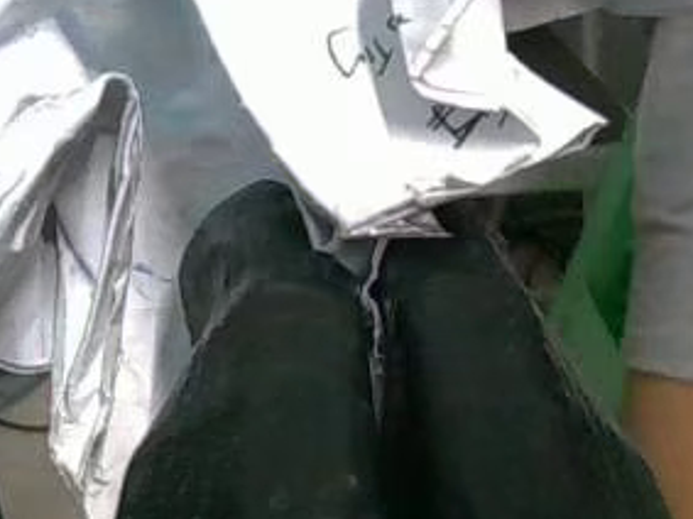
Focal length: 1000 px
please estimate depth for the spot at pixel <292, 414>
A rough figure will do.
Approximately 6 centimetres.
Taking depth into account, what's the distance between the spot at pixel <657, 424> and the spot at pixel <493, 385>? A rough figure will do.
Approximately 48 centimetres.
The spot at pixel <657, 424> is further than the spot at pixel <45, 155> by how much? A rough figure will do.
Approximately 40 centimetres.
